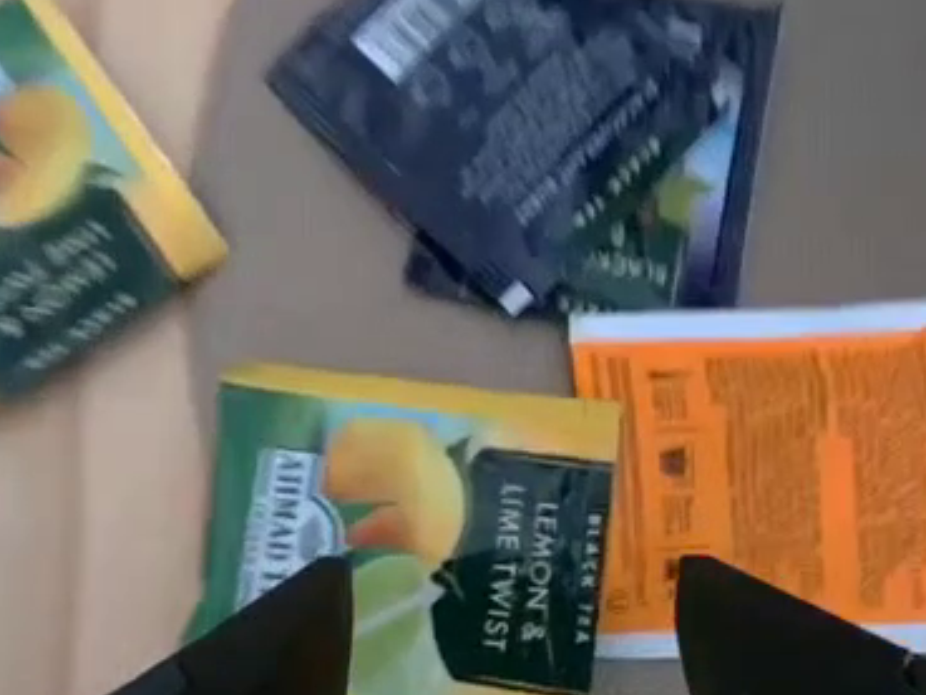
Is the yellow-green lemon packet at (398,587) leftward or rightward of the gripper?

left

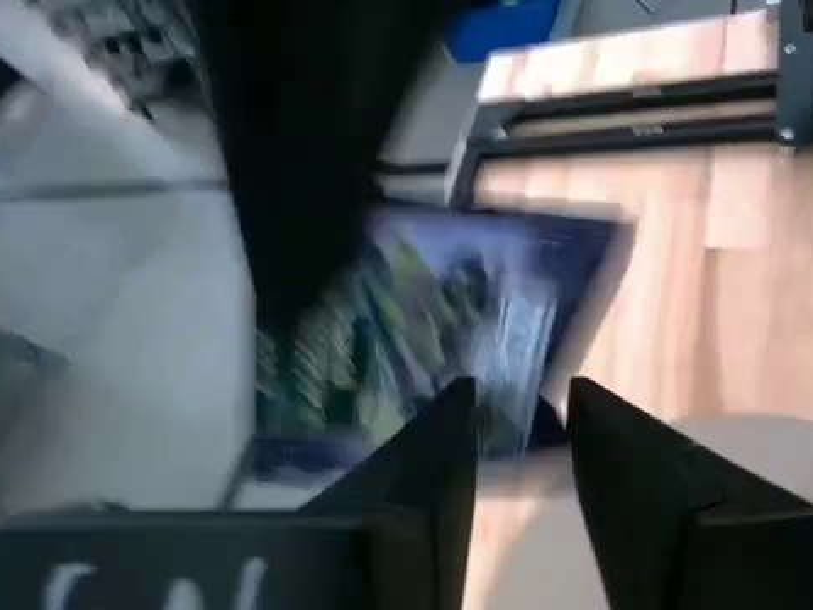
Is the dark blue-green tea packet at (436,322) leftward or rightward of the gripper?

left

